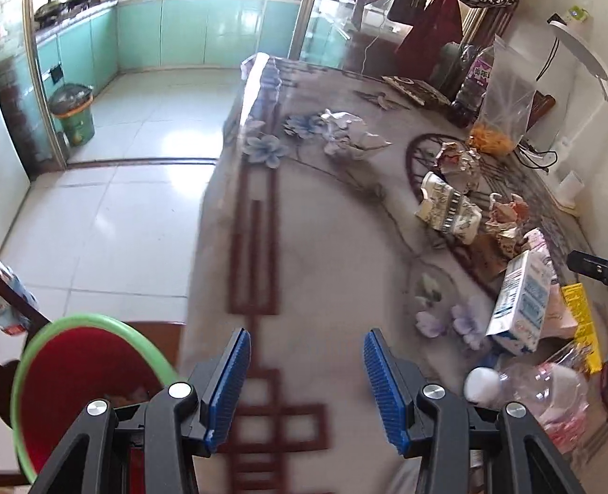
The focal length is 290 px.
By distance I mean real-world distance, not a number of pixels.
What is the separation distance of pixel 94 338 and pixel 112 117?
194.1 centimetres

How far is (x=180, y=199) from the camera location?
1216mm

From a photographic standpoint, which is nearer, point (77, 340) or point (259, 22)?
point (77, 340)

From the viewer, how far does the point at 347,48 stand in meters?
0.971

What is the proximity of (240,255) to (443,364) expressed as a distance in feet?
0.693

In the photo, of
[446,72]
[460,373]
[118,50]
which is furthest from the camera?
[118,50]

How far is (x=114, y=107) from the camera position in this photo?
5.194 feet

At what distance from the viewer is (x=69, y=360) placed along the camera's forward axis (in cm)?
25.2

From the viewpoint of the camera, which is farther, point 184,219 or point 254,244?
point 184,219

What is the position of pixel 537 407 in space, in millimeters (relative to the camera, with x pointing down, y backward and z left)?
(146, -174, -221)

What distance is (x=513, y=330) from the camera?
0.222 m

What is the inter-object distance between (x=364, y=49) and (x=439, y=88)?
399 mm

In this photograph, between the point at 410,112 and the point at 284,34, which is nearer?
the point at 410,112

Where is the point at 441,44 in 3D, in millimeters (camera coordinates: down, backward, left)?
(-787, -816, -518)

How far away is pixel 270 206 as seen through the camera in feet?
0.957

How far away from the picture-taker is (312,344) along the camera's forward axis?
0.218 meters

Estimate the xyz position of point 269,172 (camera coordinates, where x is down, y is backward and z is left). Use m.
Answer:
(-0.086, -0.323, 0.040)

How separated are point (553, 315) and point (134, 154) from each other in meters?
1.747

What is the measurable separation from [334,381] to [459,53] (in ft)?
4.312

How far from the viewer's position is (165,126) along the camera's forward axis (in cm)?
152.0

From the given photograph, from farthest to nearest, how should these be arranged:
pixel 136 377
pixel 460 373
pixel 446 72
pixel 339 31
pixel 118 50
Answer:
pixel 118 50 > pixel 446 72 > pixel 339 31 > pixel 136 377 > pixel 460 373

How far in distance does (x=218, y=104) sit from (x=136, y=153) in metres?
0.692

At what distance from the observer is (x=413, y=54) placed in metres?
0.884
